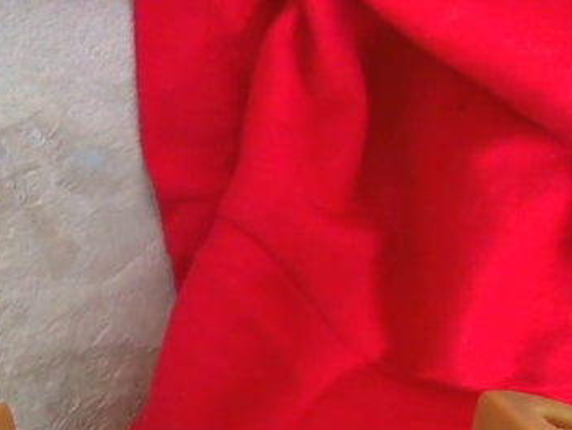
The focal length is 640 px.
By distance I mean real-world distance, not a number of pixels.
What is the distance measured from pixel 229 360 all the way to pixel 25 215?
4.6 centimetres

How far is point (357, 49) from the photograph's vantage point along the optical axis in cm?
12.7

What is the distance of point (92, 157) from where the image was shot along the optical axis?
11.4 cm

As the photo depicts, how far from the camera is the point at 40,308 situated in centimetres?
11.1

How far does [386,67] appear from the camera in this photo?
12.9cm

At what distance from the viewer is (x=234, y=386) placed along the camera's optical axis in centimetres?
12.2

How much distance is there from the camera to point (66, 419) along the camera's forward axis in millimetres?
115

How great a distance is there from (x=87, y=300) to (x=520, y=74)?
8.9 cm

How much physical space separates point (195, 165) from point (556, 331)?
0.08 m

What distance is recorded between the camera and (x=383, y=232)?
13.1cm

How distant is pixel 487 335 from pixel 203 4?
0.278ft

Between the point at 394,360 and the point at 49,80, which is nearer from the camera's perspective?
the point at 49,80

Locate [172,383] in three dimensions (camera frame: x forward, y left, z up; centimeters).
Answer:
(11.8, 2.1, -3.1)

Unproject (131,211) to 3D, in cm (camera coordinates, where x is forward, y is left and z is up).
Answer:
(11.7, 2.9, 0.1)

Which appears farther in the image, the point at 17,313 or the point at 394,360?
the point at 394,360

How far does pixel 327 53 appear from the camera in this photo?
0.12m

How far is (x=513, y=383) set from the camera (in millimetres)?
133

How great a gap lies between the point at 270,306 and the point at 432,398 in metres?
0.04

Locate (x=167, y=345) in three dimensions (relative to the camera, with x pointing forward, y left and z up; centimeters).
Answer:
(11.9, 2.2, -2.4)
